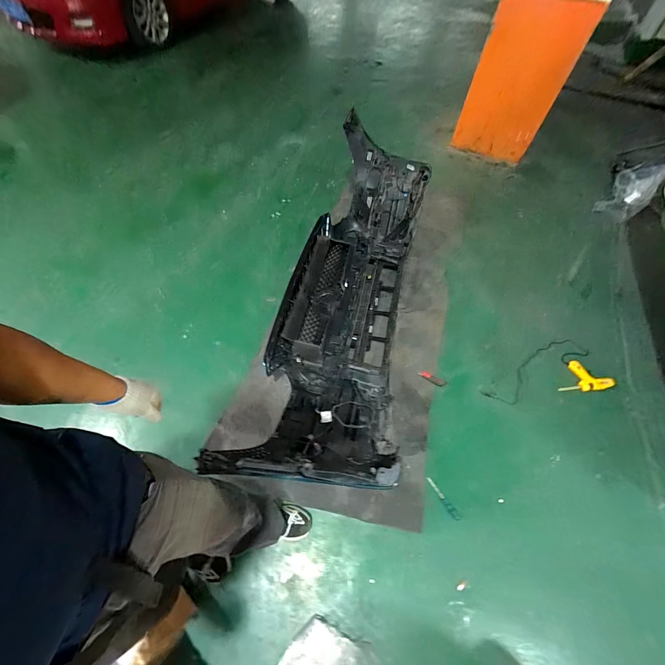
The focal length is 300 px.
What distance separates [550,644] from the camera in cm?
104.1

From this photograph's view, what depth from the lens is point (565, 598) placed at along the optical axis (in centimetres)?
110.9

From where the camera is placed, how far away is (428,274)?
182.3cm

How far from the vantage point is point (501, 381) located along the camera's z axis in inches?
59.39

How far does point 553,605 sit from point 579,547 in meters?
0.233

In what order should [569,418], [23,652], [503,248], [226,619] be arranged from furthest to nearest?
1. [503,248]
2. [569,418]
3. [226,619]
4. [23,652]

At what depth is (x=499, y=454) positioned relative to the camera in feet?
4.382

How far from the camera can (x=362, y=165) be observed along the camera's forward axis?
1.877 meters

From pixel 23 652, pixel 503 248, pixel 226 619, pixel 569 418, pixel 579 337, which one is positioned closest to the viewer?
pixel 23 652

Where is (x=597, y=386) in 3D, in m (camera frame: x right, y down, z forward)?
(1.302, 0.267, 1.473)

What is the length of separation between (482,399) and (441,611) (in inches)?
33.06

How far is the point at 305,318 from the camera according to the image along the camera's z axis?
1.613m

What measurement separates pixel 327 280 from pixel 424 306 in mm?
565

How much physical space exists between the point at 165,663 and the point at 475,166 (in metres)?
3.223

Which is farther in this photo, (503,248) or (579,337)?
(503,248)

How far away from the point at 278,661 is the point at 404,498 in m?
0.650

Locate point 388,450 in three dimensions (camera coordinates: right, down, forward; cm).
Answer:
(19.6, 41.1, 104.9)

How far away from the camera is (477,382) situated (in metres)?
1.481

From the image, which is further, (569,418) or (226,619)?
(569,418)

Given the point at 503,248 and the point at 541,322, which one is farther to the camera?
the point at 503,248

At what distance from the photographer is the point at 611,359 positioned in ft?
5.152

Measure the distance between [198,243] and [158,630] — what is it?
81.20 inches

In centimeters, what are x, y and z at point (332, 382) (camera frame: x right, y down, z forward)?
(0.1, 22.5, 134.4)
